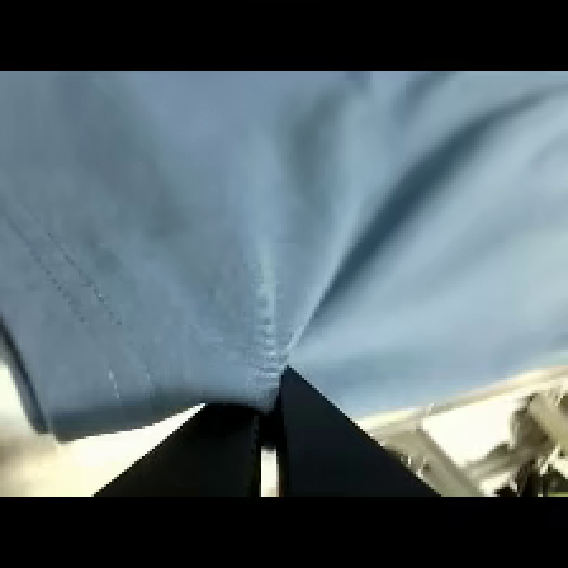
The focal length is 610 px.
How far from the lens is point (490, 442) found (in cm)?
57.0

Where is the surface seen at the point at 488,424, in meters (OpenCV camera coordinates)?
(0.197, 0.116, 0.537)

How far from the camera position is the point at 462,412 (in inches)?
19.11

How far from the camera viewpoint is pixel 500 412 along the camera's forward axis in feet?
1.749

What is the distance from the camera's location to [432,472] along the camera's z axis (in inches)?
16.24

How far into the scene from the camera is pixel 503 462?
24.39 inches

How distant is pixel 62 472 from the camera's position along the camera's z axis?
0.308m

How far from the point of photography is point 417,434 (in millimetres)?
440

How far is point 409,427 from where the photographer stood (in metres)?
0.446

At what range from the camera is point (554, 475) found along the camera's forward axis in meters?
0.647
